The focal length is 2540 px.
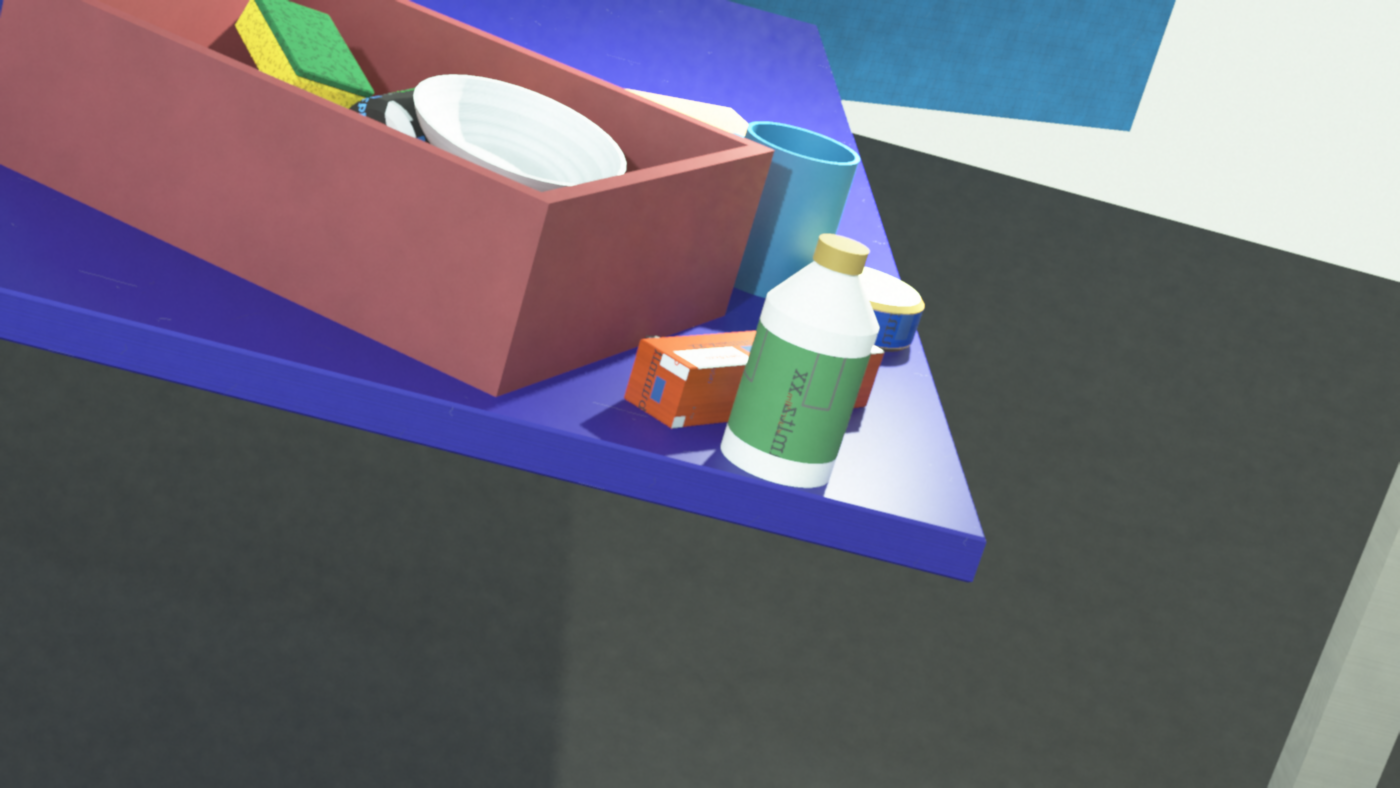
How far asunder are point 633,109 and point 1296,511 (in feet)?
9.909

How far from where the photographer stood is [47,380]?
3493 millimetres

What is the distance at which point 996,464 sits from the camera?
4278mm

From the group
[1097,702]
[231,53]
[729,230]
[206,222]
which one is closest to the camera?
[206,222]

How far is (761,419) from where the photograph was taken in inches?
57.26

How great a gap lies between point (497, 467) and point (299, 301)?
215.0 cm

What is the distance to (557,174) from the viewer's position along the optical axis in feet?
5.362

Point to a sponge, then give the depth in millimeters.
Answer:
(302, 50), 1609 millimeters

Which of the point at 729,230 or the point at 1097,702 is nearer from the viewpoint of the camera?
the point at 729,230

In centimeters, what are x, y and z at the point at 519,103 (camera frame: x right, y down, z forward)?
(-11.8, -18.9, 165.7)

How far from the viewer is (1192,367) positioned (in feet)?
16.969

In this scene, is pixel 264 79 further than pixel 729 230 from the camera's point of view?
No

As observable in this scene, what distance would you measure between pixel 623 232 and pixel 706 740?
63.38 inches

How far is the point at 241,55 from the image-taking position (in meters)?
1.795

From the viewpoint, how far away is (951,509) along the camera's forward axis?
1501mm

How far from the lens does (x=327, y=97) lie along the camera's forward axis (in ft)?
5.277

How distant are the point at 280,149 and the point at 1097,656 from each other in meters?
2.341

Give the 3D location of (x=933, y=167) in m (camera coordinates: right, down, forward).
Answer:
(0.568, -0.551, 6.175)
